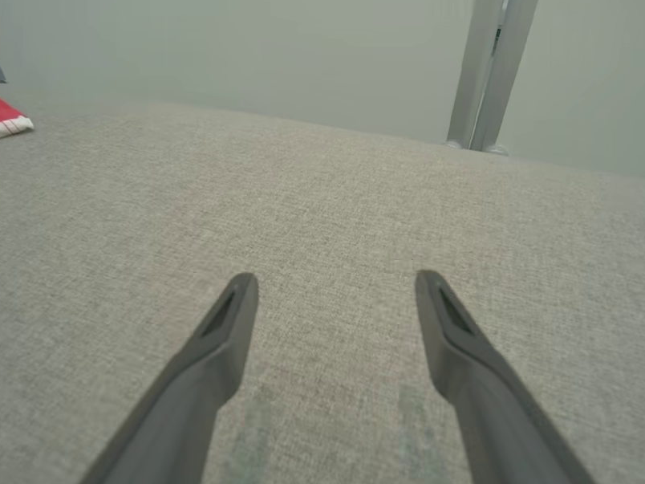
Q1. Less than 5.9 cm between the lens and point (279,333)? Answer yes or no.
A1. no

